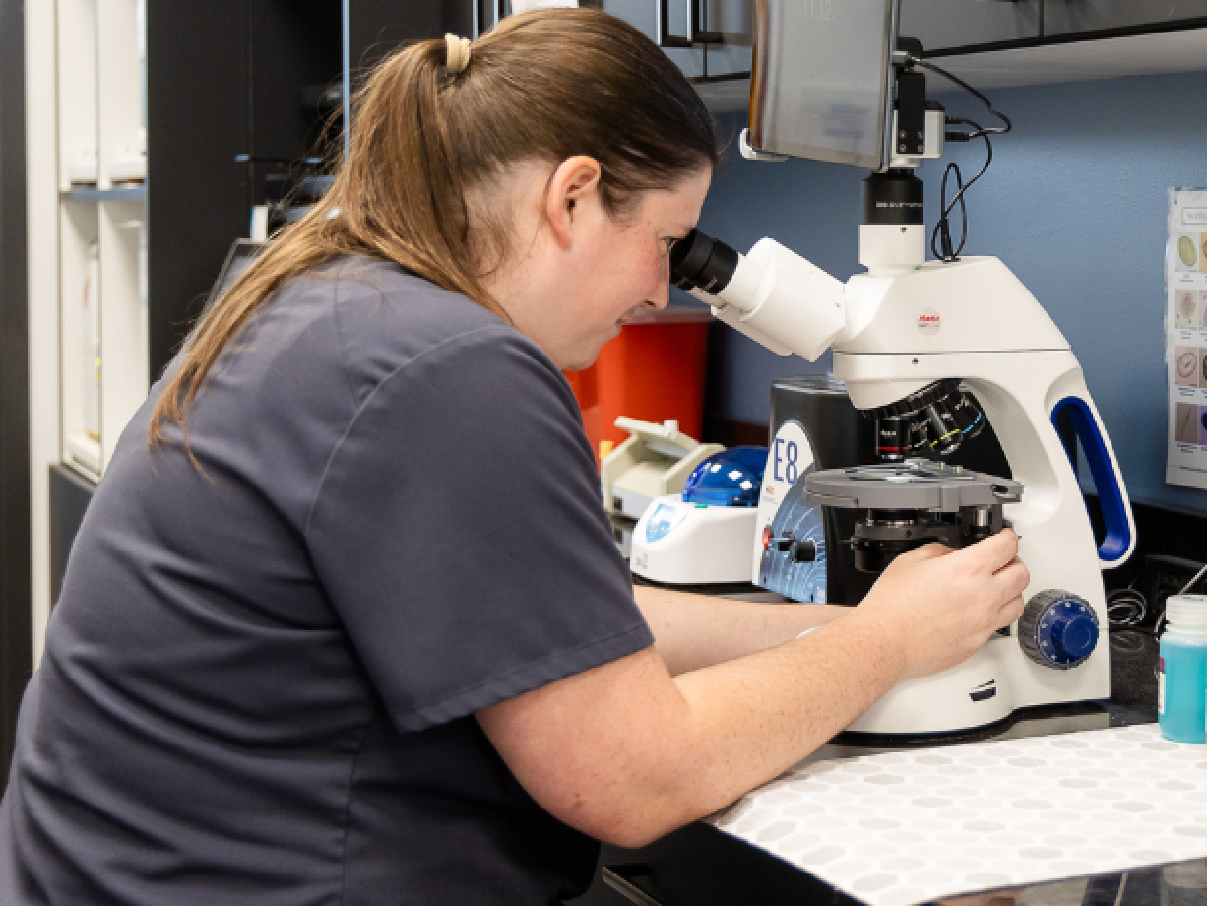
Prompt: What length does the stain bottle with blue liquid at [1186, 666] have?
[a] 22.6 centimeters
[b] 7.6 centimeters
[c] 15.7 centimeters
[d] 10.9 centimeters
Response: [d] 10.9 centimeters

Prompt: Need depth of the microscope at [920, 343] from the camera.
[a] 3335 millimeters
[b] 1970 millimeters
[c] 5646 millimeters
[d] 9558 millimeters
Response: [b] 1970 millimeters

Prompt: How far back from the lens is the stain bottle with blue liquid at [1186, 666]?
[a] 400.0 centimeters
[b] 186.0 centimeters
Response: [b] 186.0 centimeters

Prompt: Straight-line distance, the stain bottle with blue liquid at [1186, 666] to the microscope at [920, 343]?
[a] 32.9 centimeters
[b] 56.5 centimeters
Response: [a] 32.9 centimeters

